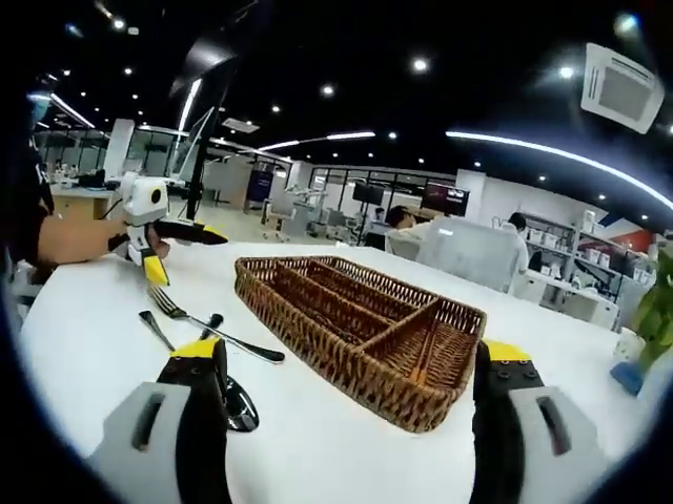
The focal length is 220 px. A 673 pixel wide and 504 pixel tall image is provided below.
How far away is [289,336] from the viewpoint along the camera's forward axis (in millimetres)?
228

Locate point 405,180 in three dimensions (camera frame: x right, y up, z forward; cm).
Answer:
(140.2, 160.8, 519.5)

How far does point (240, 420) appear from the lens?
11.4cm

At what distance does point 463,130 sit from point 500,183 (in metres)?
1.690

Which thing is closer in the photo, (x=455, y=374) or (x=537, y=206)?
(x=455, y=374)

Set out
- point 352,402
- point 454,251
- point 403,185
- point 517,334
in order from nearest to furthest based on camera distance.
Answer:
point 352,402 → point 517,334 → point 454,251 → point 403,185

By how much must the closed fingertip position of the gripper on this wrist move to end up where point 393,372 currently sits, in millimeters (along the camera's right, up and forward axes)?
(23, -42, 20)

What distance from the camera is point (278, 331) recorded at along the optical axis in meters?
0.242

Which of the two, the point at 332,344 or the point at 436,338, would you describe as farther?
the point at 436,338

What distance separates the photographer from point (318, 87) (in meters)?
2.957

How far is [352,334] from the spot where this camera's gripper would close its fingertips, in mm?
156

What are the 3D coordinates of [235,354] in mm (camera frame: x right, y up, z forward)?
(-122, -118, 195)

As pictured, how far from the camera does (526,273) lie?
1876 mm

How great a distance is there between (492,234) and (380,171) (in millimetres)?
4894

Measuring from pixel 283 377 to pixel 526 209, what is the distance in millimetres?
5108

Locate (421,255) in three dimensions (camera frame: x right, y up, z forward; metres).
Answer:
(0.363, -0.053, 1.071)

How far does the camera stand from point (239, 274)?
313mm

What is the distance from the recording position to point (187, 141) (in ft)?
1.946

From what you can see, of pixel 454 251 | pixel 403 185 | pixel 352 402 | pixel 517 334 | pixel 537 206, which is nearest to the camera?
pixel 352 402

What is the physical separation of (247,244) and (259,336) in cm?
44.6

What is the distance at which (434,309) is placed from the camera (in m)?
0.351

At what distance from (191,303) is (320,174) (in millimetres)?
5616

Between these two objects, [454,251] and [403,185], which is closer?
[454,251]

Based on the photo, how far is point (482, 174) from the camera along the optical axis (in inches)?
163.07

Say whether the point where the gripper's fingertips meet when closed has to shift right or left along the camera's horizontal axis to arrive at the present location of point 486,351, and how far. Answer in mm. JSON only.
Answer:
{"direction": "right", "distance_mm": 58}

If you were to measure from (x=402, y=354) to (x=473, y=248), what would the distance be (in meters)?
0.835

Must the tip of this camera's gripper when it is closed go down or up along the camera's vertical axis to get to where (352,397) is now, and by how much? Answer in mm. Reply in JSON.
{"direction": "down", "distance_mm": 87}
